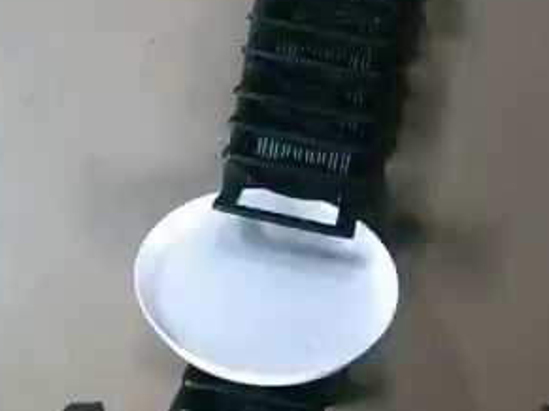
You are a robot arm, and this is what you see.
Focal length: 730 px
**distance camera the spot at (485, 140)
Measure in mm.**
Around 574 mm.

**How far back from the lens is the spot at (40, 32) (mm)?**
Around 609 mm.

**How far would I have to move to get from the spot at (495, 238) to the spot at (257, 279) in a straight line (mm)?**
Around 199 mm.

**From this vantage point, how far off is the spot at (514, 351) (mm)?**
Around 608 mm.

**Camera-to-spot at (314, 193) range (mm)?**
Around 562 mm.

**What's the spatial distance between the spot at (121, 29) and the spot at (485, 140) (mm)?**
Around 307 mm.

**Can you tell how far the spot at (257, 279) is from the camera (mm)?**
Around 553 mm.

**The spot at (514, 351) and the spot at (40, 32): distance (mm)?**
Around 472 mm.

